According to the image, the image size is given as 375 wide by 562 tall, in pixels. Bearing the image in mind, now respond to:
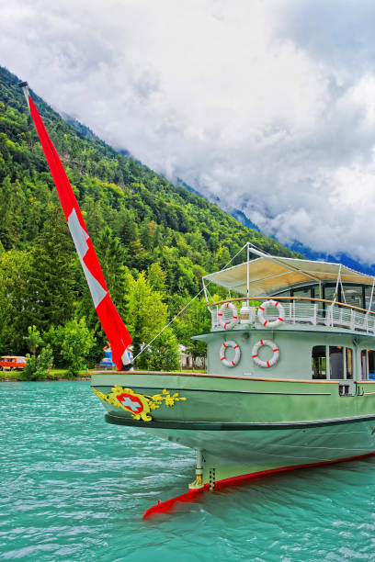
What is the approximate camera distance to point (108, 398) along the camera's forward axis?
918cm

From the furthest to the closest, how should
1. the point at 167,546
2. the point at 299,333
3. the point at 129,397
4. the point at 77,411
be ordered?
the point at 77,411 → the point at 299,333 → the point at 129,397 → the point at 167,546

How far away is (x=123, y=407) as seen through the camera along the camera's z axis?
906cm

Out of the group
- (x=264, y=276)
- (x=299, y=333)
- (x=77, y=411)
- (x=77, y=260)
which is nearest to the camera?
(x=299, y=333)

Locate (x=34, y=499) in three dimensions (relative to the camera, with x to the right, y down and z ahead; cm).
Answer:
(-307, 438, 905)

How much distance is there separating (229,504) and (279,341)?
3857mm

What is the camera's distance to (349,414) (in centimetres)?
1122

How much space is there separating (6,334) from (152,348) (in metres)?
16.6

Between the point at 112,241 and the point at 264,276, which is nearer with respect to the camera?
the point at 264,276

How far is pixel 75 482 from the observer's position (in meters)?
10.2

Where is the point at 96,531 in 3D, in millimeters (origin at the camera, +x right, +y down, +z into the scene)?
(-1515, 4148, 7477)

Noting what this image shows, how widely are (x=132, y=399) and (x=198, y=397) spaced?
131 centimetres

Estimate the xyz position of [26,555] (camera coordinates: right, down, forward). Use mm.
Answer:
(-2373, 4036, 6641)

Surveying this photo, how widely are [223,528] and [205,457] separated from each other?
1.97 m

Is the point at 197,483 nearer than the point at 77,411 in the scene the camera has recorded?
Yes

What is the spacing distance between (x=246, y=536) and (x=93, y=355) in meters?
50.6

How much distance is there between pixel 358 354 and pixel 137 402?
22.0 ft

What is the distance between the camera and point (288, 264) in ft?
41.1

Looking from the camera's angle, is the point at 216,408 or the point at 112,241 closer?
the point at 216,408

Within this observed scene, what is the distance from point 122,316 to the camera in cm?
5831

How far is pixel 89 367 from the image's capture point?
56125 mm

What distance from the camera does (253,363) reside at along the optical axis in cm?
1095

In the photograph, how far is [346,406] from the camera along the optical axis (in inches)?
438
